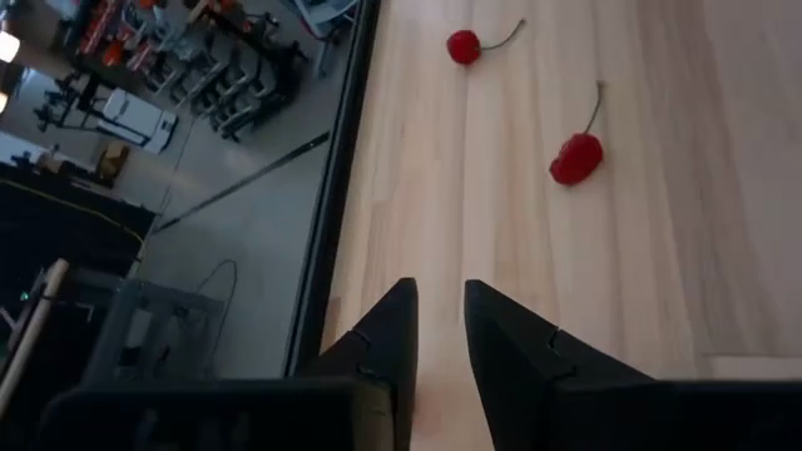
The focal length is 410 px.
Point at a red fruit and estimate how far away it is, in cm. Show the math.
Pixel: (580, 157)
Edges: (562, 146), (590, 173)
Span in pixels = √((590 - 562)² + (173 - 146)²) = 39 px
True span ≈ 2.1 cm
Distance = focal length · true span / span in pixels = 410 · 2.1 / 39 = 22.1 cm
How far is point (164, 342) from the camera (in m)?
2.916
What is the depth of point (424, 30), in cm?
38.8
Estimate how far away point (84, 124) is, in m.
5.402
